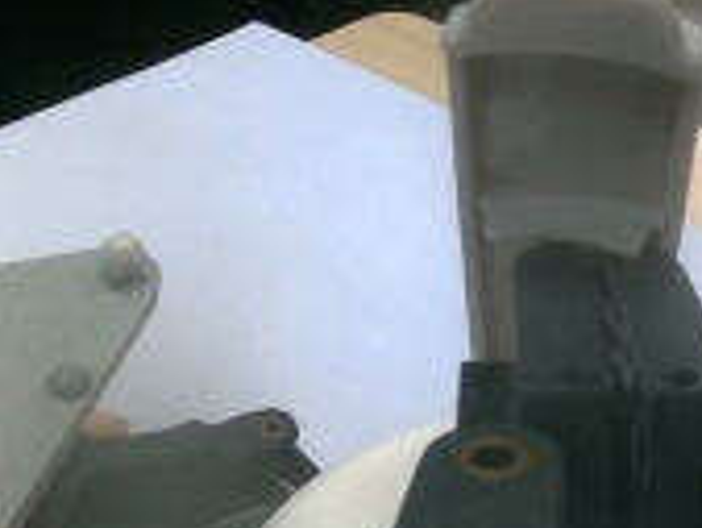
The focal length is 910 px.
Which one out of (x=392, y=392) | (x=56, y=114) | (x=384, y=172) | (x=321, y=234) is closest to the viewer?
(x=392, y=392)

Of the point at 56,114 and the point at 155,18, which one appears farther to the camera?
the point at 155,18

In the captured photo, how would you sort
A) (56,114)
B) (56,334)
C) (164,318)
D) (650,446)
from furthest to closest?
(56,114)
(164,318)
(56,334)
(650,446)

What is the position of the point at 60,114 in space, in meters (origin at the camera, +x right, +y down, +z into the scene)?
(-0.136, -0.072, 0.461)

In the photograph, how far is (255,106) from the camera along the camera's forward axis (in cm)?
45.0

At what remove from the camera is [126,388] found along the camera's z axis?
12.24 inches

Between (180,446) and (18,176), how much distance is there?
0.288 metres

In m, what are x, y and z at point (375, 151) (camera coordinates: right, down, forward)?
(0.012, -0.050, 0.408)

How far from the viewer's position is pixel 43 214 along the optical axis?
1.296 feet

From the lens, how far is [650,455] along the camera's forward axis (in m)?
0.075

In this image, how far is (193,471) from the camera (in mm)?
161

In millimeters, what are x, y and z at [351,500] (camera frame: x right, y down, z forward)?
(0, 27, 106)

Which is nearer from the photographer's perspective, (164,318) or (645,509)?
(645,509)

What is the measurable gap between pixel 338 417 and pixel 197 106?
0.218 m

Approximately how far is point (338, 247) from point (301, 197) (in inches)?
1.55

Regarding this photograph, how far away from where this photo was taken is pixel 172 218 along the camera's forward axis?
384 millimetres

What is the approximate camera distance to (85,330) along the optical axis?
0.110 meters

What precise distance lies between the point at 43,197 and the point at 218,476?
10.62 inches

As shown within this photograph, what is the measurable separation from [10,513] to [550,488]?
51mm

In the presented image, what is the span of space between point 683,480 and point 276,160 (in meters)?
0.346

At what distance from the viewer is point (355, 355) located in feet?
1.016

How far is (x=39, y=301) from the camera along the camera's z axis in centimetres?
11.2

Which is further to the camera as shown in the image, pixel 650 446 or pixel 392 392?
pixel 392 392
